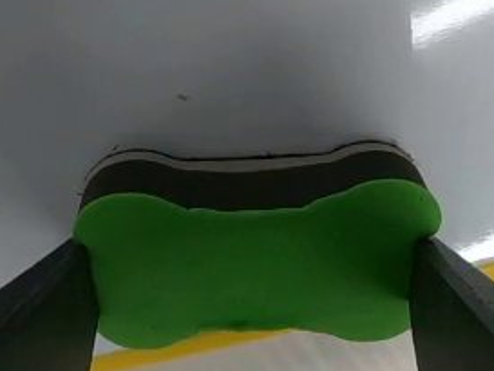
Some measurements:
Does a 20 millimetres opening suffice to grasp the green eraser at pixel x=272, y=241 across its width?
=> No
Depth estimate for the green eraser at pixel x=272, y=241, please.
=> 13.9 centimetres
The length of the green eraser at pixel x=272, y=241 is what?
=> 6.5 centimetres
